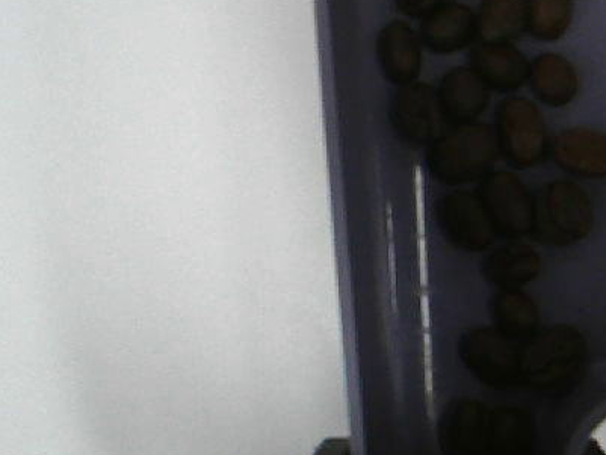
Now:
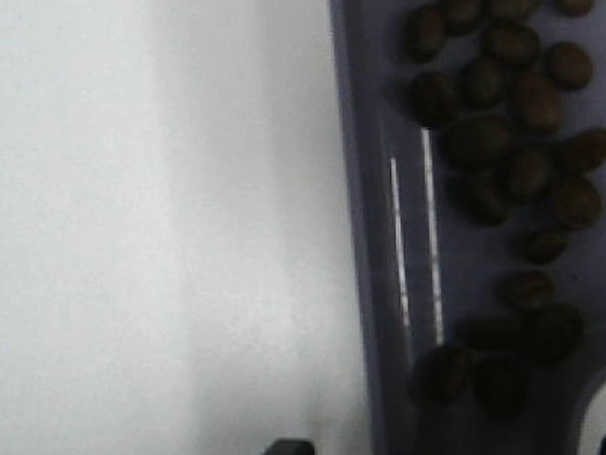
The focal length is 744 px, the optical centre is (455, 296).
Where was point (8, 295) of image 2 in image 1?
[288, 233]
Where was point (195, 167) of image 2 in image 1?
hidden
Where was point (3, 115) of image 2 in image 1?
[280, 91]
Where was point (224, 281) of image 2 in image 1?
hidden
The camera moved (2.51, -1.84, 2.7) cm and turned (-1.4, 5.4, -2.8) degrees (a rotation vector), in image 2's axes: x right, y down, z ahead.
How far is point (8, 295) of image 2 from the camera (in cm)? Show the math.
In image 1: (288, 233)
Lens distortion: small
Corrected for the turn = (288, 233) rotated by (1.4, -5.4, 2.8) degrees = (216, 203)
Disparity in x = 216 - 8 = 208 px
Pixels from centre = 216 - 455 = -239 px
Depth = (focal length × move right - pixels from centre × move ahead) / disparity = (744 × 2.51 - (-239) × 2.7) / 208 = (1867.44 - (-645.3)) / 208 = 2512.74 / 208 = 12.1 cm
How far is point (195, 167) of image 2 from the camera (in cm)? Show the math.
In image 1: hidden, so can't triangulate
Depth by eye ≈ 12.5 cm
